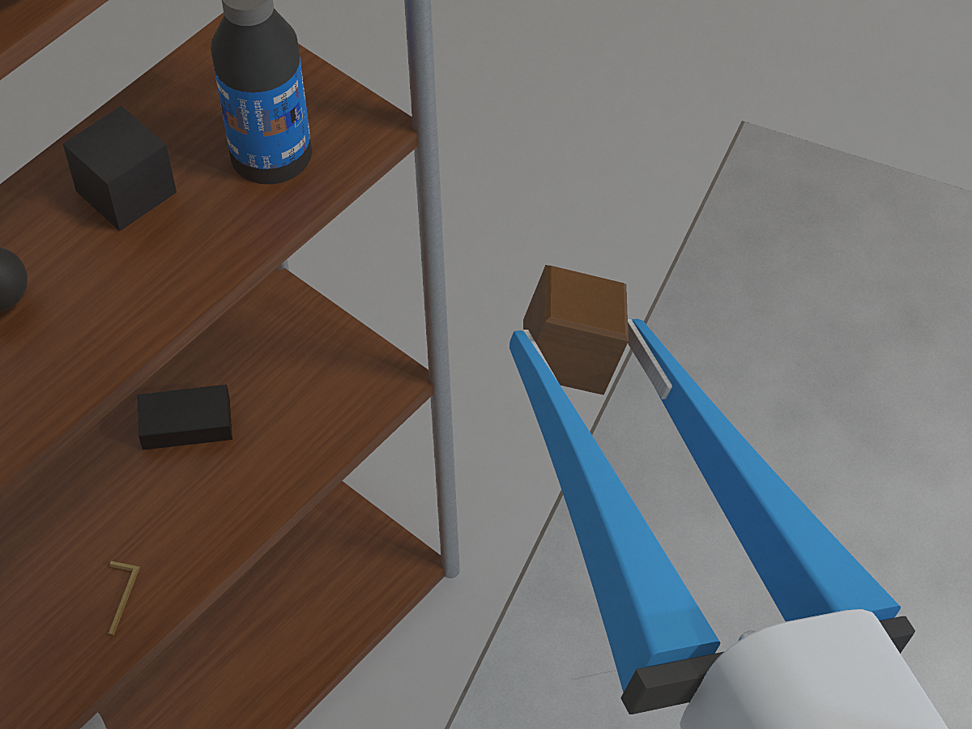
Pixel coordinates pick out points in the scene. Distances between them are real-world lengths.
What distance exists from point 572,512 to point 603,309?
67mm

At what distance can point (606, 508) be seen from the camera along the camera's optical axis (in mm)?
520

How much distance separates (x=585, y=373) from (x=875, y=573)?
0.20 meters

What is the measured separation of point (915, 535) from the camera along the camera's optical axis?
732 mm

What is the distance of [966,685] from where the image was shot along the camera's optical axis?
697mm

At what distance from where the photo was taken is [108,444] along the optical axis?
1494 millimetres

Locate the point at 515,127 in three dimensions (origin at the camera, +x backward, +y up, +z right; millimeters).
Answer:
(-2079, 250, 31)

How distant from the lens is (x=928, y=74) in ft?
6.94

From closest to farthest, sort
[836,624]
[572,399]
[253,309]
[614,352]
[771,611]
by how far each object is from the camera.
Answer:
[836,624], [614,352], [771,611], [253,309], [572,399]

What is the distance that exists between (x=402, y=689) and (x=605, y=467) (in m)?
1.21

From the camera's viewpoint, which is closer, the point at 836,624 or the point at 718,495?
the point at 836,624

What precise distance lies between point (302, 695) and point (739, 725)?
124.4cm

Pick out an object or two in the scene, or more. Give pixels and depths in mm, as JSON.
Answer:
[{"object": "block", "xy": [579, 326], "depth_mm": 564}]

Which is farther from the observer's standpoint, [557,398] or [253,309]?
[253,309]

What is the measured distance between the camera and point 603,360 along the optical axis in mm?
572

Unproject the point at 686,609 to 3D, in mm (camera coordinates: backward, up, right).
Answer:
(-499, -62, 51)

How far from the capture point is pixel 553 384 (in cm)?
55.3

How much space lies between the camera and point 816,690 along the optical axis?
0.47 metres
